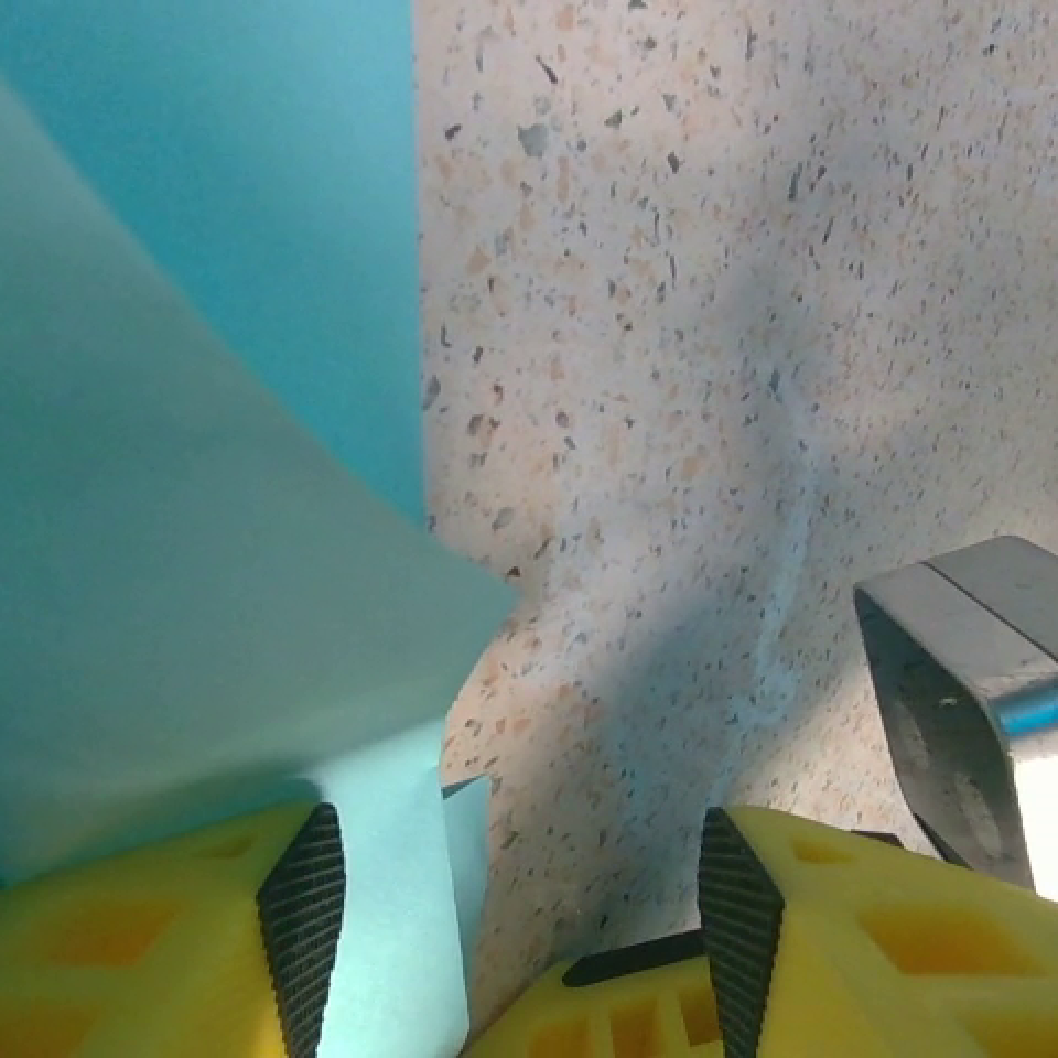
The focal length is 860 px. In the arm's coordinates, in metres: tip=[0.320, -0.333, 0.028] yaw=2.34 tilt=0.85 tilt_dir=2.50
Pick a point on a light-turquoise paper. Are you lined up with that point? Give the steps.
Light-turquoise paper: at (126, 611)
Where the gripper would land, going straight down: (415, 778)
Error right in the picture ≈ -0.030 m
Error up in the picture ≈ 0.033 m
Picture right, in the arm's axes = (cos(yaw), sin(yaw)) = (cos(2.34), sin(2.34)) = (-0.696, 0.718)
Picture up, in the arm's axes = (-sin(yaw), cos(yaw)) = (-0.718, -0.696)
Move = error right · picture right + error up · picture up = -0.030 · (-0.696, 0.718) + 0.033 · (-0.718, -0.696) = (-0.003, -0.045) m
Target = tip + move = (0.320, -0.333) + (-0.003, -0.045) = (0.317, -0.378) m
Length of the move = √((-0.003)² + (-0.045)²) = 0.045 m
Lined up (within 0.02 m)? 0.045 ≥ 0.02, so no
